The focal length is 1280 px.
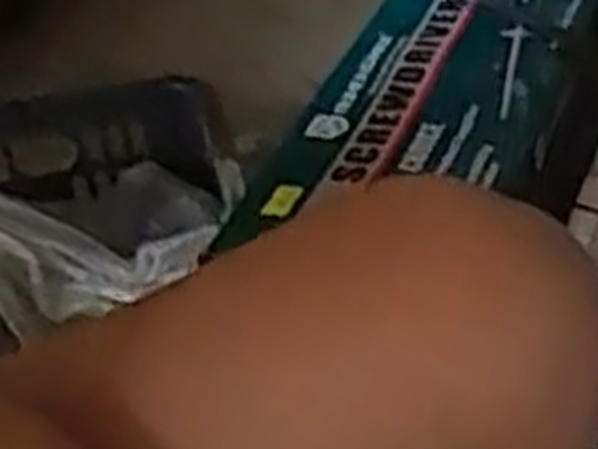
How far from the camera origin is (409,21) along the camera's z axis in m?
0.665

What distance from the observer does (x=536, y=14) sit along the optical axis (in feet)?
2.151

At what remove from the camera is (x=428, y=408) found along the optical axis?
37.8cm

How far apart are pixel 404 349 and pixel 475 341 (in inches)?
0.85

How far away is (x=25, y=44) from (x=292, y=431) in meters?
1.030

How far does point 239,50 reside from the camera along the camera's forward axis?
59.14 inches

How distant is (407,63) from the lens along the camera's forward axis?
635mm

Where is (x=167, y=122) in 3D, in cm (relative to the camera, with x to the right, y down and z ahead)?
(-10.2, -8.1, 107.6)

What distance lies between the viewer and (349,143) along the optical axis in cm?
59.9

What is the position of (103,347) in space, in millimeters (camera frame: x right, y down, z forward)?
(-55, 36, 382)

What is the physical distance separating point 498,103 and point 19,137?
555mm

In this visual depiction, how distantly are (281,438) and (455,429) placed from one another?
0.051 meters

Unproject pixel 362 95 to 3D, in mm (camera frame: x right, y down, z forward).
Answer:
(31, -61, 624)

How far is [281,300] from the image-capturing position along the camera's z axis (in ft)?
1.262

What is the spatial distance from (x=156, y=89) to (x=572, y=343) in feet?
2.370

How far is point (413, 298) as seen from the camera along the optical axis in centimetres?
38.2

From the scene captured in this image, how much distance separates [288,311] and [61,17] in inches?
42.23

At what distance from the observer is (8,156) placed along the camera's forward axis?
3.497 feet
